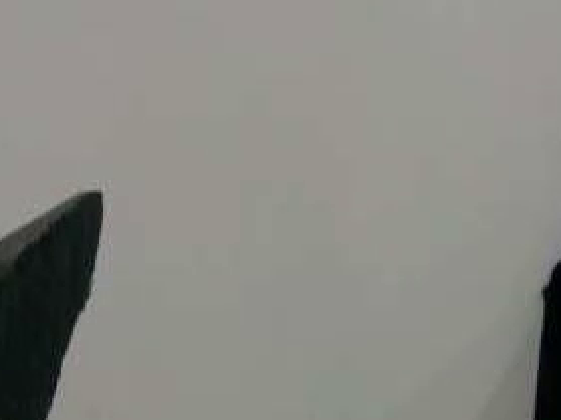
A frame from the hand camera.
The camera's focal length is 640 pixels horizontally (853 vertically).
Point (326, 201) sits 479 millimetres from the camera.
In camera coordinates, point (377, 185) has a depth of 475 millimetres.
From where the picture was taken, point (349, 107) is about 471 millimetres away.
